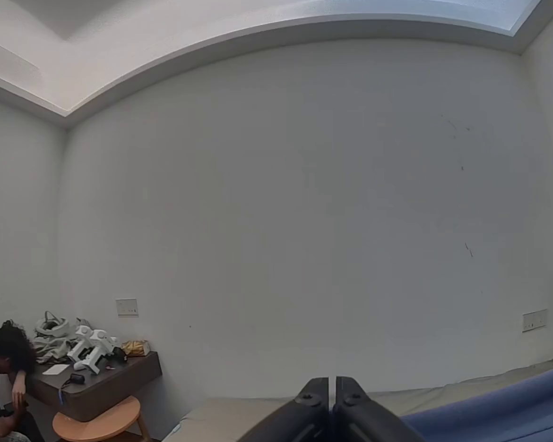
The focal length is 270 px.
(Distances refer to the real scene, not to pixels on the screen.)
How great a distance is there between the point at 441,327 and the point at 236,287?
963mm

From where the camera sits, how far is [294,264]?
1164 mm

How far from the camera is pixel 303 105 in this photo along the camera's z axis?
4.154ft

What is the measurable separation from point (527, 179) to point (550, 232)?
30.8 cm

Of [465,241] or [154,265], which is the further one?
[154,265]

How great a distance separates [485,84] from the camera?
3.475 feet

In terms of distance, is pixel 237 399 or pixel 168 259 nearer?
pixel 237 399

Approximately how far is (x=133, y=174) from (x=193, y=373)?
115.7cm

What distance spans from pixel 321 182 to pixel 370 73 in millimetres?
656

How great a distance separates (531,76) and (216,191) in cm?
196.3

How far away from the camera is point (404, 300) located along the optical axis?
1.02 m

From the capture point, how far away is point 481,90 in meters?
1.06

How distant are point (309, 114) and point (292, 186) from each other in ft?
1.23

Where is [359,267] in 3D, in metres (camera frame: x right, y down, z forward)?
(0.354, 0.194, 1.094)

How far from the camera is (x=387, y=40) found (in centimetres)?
122.7

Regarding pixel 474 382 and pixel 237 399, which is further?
pixel 237 399

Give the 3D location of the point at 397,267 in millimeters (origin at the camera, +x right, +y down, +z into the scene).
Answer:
(516, 195, 1053)

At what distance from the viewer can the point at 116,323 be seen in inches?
54.55

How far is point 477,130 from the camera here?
3.423 feet

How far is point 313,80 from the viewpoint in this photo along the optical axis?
127.7cm

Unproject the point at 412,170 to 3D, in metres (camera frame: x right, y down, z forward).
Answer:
(0.598, -0.248, 1.097)
